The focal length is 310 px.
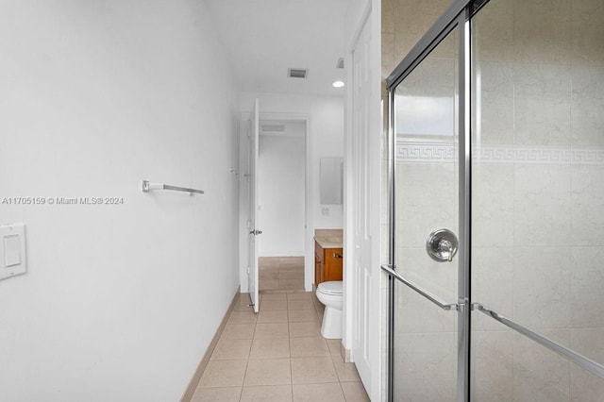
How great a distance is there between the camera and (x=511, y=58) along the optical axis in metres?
0.86

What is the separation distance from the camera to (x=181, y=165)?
5.93ft

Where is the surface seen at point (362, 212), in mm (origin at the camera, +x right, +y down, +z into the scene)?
(405, 79, 2064)

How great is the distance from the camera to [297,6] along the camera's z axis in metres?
2.34

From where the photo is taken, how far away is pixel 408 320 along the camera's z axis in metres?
1.51

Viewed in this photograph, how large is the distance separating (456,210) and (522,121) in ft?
1.25

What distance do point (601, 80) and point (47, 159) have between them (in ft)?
4.29

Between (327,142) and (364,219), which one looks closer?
(364,219)

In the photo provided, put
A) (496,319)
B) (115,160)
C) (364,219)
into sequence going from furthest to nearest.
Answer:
(364,219) > (115,160) > (496,319)

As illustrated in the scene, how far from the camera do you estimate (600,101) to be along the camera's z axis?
2.13 ft

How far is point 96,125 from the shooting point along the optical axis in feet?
3.26

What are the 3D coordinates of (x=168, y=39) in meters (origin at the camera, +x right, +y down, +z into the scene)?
(-0.69, -0.84, 1.61)

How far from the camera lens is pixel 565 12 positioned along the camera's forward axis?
0.71 metres

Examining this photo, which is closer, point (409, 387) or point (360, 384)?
point (409, 387)

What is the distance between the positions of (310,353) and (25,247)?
2.18 metres

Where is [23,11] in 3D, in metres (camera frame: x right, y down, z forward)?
(-0.66, -0.45, 0.73)

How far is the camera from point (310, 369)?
224cm

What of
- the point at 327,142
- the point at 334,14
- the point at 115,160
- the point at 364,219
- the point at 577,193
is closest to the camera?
the point at 577,193

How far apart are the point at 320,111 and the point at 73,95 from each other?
3.51 meters

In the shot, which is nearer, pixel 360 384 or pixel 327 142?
pixel 360 384

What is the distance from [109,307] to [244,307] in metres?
2.65

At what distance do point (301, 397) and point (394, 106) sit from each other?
1808mm

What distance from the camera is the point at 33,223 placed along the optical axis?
2.53ft
